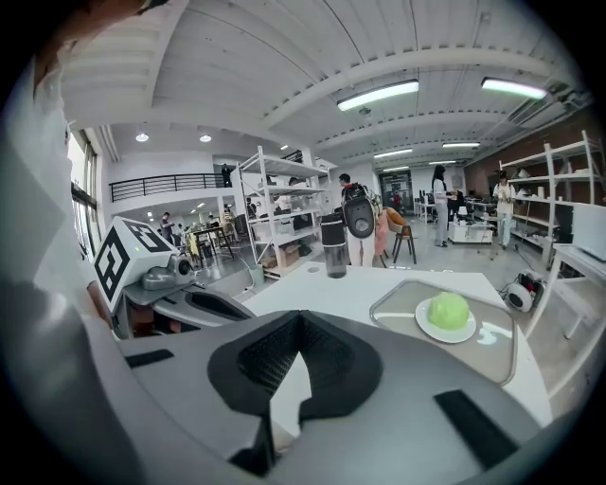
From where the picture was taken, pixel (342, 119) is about 2.5m away.
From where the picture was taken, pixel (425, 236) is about 3.0m away.
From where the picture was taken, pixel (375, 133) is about 2.8m away.
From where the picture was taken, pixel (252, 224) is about 2.2m away.
